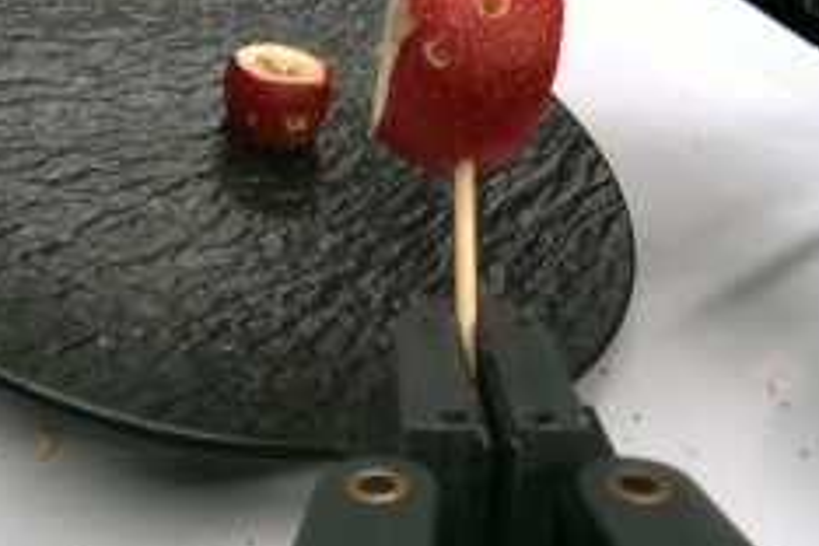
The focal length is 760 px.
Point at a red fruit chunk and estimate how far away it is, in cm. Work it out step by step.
Location: (474, 19)
Edges: (386, 34), (553, 72)
Span in pixels = √((553 − 386)² + (72 − 34)²) = 171 px
Physical span ≈ 2.2 cm
Depth = focal length × physical span ÷ span in pixels = 760 × 2.2 ÷ 171 = 9.8 cm
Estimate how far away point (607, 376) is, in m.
0.201
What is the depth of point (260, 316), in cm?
16.6
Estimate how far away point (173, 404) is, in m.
0.134
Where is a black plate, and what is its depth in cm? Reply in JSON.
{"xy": [166, 274], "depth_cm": 16.7}
